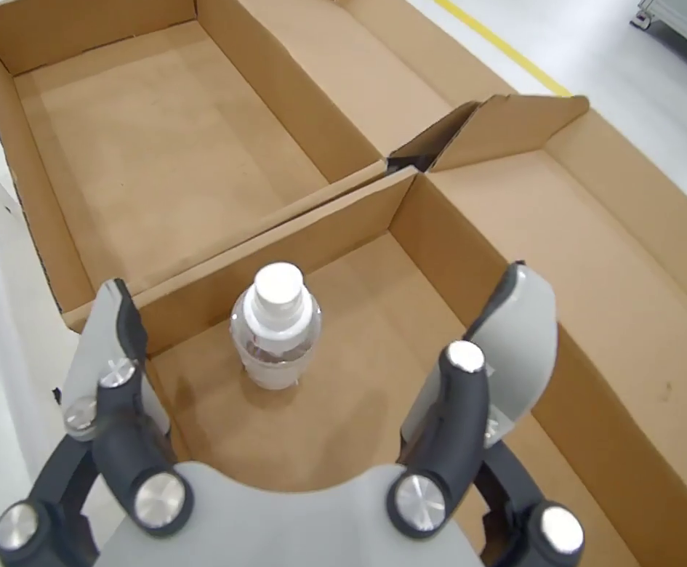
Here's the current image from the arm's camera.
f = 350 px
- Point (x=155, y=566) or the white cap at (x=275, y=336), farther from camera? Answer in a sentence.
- Between point (x=155, y=566) and the white cap at (x=275, y=336), the object deeper in the scene is the white cap at (x=275, y=336).
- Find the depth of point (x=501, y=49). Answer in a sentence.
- From the viewpoint of this photo, point (x=501, y=49) is 59.7 in away.
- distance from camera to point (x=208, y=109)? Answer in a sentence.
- The camera sees point (x=208, y=109) at a depth of 11.9 in.
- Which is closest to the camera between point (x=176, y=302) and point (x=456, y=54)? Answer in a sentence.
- Between point (x=176, y=302) and point (x=456, y=54), the lens is nearest to point (x=176, y=302).
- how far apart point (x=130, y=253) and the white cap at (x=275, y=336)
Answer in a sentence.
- The Euclidean distance from point (x=130, y=253) to the white cap at (x=275, y=336) measures 7.1 in.
